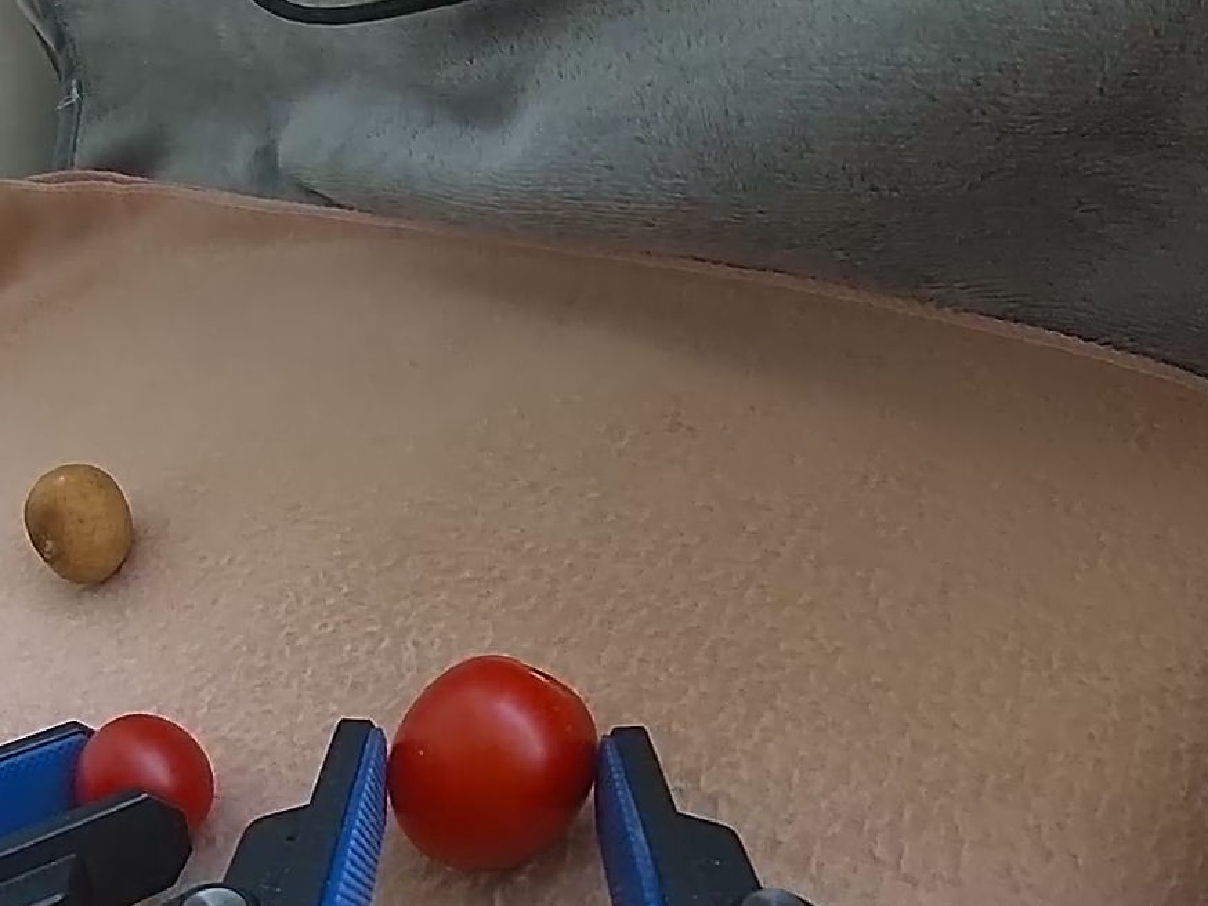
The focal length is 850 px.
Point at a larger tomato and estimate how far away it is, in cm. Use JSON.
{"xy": [494, 761], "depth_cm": 11.5}
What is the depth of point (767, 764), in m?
0.129
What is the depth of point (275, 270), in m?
0.255
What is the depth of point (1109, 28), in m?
0.089
